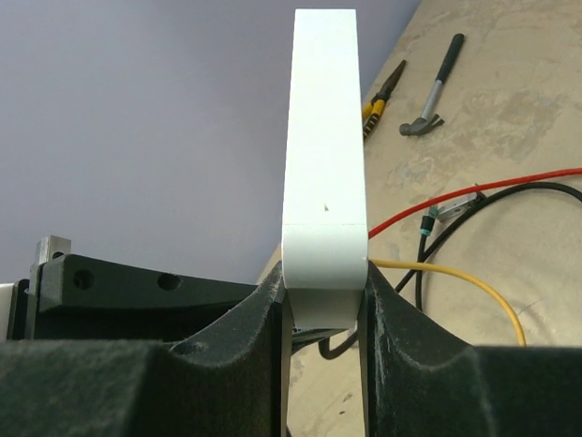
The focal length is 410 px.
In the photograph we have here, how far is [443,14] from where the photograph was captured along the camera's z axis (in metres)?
0.641

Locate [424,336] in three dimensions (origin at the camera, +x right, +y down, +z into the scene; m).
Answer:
(0.026, 0.023, 0.078)

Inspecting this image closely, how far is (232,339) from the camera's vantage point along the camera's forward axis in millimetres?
80

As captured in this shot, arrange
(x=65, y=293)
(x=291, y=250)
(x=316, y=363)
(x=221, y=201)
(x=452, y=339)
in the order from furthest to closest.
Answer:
1. (x=221, y=201)
2. (x=316, y=363)
3. (x=65, y=293)
4. (x=291, y=250)
5. (x=452, y=339)

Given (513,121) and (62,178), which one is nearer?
(513,121)

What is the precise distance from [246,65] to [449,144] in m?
0.374

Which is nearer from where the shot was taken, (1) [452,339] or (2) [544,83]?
(1) [452,339]

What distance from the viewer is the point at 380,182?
0.579 meters

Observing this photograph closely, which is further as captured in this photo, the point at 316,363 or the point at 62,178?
the point at 62,178

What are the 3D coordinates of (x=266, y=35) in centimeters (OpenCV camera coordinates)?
(-3.9, -30.6, 69.1)

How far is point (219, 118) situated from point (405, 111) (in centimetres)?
30.7

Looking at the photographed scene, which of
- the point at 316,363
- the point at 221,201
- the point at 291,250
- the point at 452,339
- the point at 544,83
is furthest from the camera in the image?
the point at 221,201

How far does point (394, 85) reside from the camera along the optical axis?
2.177 ft

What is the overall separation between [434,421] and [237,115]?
69.9 centimetres

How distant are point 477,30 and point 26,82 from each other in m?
0.635

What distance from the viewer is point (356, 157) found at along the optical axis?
118 mm

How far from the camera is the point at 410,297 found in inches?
17.25

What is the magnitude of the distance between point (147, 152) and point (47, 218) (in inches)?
7.07

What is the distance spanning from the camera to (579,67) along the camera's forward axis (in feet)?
1.263

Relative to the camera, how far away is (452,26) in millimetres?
606

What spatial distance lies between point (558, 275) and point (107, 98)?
2.082ft

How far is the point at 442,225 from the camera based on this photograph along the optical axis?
444 millimetres

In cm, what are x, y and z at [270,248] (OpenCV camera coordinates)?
(-3.8, 5.7, 79.3)
